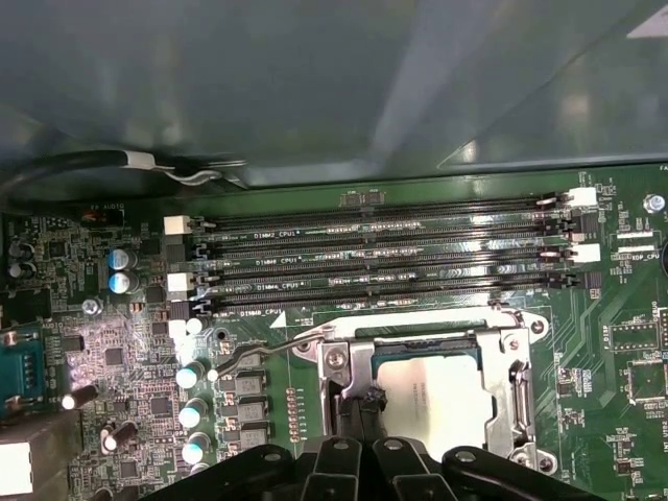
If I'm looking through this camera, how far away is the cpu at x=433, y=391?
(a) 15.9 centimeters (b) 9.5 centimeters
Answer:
(a) 15.9 centimeters
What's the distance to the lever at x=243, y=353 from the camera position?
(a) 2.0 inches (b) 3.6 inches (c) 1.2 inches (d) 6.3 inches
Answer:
(d) 6.3 inches
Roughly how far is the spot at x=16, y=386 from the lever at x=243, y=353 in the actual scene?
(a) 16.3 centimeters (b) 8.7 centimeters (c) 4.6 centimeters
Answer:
(b) 8.7 centimeters
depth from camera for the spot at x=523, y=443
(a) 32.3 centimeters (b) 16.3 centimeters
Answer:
(b) 16.3 centimeters
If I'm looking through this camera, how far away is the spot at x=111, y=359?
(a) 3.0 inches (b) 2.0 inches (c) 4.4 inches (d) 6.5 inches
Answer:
(d) 6.5 inches
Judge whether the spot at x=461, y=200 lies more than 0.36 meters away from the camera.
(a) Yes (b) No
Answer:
(b) No
